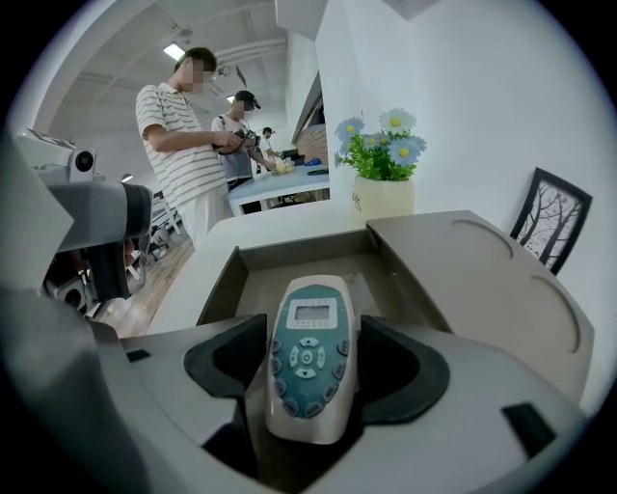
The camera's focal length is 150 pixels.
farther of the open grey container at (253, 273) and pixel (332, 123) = Pixel (332, 123)
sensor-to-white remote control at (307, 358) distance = 66 millimeters
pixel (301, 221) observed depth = 289 millimeters
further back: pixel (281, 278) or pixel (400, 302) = Pixel (281, 278)
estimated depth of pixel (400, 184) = 187 millimeters
